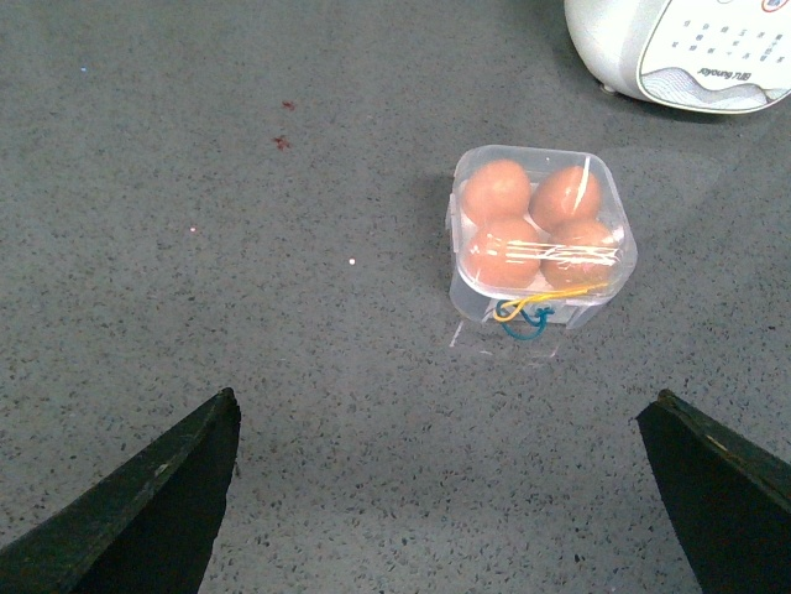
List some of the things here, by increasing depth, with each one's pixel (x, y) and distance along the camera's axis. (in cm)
- brown egg: [504, 254]; 26.4 cm
- brown egg: [583, 253]; 26.9 cm
- yellow rubber band: [518, 305]; 27.5 cm
- blue rubber band: [540, 322]; 27.5 cm
- brown egg: [499, 188]; 28.6 cm
- brown egg: [570, 193]; 29.2 cm
- clear plastic container: [538, 227]; 30.5 cm
- white rice cooker: [708, 56]; 38.7 cm

